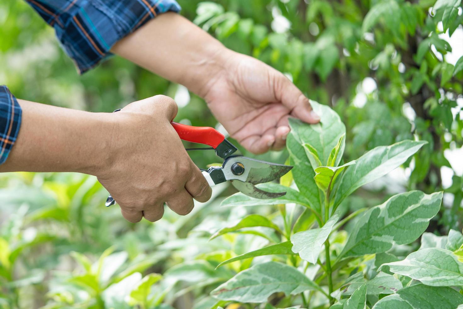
<question>depth of the pruning shears at (230, 164)
Answer in millimeters.</question>
<answer>It's 656mm away.</answer>
<question>Estimate the distance that separates the green leaf at (263, 283) and the leaf stem at (328, 246). Answer in millimeters.</question>
<answer>About 72mm, straight-line.</answer>
<question>From this vantage point, how far off is point (331, 193), in millimeters?</question>
<answer>I'd say 637mm.</answer>
<question>How far apart are the pruning shears at (230, 164) and the shears blade at (253, 175) in real space, point to point, in millimeters?</question>
<answer>My estimate is 26mm.</answer>
